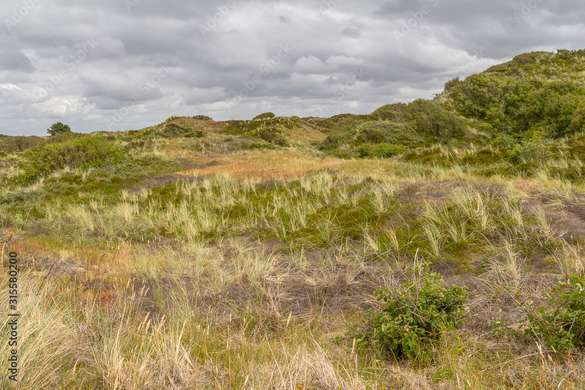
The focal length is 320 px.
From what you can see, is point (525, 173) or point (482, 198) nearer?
point (482, 198)

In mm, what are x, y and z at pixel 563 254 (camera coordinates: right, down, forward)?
(3409, 752, 4070)

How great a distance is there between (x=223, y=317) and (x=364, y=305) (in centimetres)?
164

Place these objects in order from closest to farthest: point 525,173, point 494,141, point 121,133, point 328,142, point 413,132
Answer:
point 525,173 < point 494,141 < point 413,132 < point 328,142 < point 121,133

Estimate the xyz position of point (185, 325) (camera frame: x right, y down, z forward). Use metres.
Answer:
(-1.06, 1.29, 3.19)

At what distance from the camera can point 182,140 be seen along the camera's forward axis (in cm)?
3128

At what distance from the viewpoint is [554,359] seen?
92.0 inches

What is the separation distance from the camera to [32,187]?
483 inches

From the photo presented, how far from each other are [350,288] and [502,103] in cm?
1848

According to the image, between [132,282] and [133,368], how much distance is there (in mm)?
2539

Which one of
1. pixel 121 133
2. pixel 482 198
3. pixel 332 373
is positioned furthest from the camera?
pixel 121 133

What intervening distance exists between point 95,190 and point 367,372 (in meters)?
13.0

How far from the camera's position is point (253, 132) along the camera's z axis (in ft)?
129

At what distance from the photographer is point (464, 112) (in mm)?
19875

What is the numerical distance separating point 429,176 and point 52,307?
948 cm

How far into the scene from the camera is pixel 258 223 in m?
7.47

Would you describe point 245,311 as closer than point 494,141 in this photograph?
Yes

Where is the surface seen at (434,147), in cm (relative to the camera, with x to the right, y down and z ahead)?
(662, -221, 1508)

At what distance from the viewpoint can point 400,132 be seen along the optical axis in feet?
69.4

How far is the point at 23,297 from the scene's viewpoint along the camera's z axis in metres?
3.07

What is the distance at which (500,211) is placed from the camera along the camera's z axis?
5562mm

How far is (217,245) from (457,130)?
630 inches

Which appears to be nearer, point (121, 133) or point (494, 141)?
point (494, 141)
